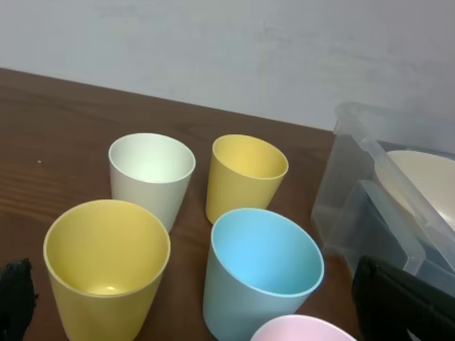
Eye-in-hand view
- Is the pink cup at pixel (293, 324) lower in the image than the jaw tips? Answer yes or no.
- Yes
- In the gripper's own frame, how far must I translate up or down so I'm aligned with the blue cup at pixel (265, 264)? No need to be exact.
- 125 millimetres down
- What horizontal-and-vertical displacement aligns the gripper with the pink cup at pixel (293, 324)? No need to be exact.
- 60 millimetres right, 94 millimetres down
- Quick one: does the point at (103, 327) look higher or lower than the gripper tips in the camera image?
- Lower
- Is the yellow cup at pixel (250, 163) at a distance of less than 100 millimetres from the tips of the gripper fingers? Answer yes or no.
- No
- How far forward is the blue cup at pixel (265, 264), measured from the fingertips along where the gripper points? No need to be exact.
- 133 millimetres
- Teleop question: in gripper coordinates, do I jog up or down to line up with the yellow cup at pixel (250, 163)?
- Down
